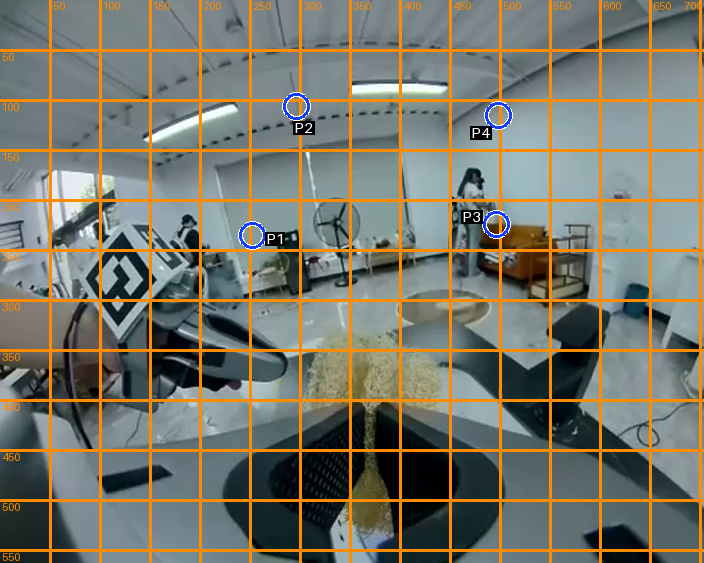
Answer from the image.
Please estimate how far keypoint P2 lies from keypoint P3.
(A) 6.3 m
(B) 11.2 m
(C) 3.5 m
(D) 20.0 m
C
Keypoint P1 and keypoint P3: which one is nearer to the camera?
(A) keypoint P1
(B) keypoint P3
B
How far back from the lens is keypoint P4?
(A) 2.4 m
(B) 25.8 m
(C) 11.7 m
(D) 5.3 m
A
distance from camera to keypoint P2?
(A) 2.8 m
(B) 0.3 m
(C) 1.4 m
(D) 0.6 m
A
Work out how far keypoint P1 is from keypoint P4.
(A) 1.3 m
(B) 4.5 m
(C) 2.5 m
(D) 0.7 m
B
